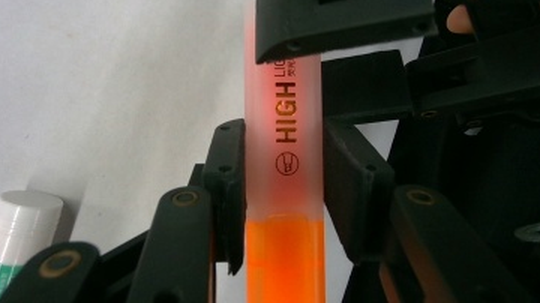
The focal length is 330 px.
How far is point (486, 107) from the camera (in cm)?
10.6
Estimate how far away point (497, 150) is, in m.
0.219
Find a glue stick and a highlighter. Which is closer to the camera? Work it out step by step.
Glue stick: at (26, 216), depth ≈ 13.8 cm
Highlighter: at (284, 111), depth ≈ 8.1 cm
Compare the depths: 8.1 < 13.8
Closer: highlighter
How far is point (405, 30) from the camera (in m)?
0.056
